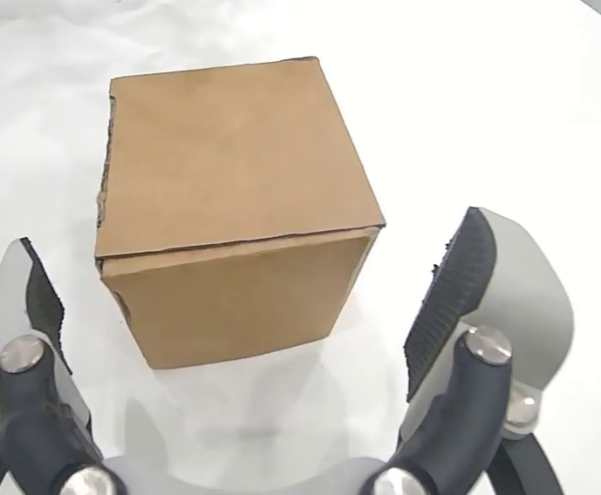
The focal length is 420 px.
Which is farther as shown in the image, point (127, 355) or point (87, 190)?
point (87, 190)

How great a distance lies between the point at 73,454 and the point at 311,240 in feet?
0.234

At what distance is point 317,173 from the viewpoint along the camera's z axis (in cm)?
12.6

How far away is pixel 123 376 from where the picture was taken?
179 mm

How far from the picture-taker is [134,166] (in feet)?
0.397

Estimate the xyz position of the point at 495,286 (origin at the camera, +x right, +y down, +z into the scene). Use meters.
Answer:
(0.038, 0.008, 0.090)

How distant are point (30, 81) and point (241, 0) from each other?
0.607 feet

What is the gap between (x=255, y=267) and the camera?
12.0cm

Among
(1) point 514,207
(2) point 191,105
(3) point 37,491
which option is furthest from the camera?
(1) point 514,207

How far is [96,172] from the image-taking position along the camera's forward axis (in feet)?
0.752

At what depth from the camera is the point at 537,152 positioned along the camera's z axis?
0.274 m

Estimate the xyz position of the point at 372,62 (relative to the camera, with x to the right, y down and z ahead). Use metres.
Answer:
(0.051, -0.136, 0.308)

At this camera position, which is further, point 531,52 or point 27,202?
point 531,52

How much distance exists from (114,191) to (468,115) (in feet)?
0.814

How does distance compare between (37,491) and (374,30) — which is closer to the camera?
(37,491)

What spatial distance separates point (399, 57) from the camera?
1.032 feet

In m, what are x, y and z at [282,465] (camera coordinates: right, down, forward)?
(-0.009, 0.083, 0.170)

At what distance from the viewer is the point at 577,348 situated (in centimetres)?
20.8

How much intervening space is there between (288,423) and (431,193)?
145 millimetres

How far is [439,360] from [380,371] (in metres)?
0.109

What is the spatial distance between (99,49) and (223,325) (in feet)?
0.826

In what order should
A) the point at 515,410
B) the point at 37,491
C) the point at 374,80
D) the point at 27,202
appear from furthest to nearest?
the point at 374,80 → the point at 27,202 → the point at 515,410 → the point at 37,491

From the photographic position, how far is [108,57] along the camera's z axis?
0.281m
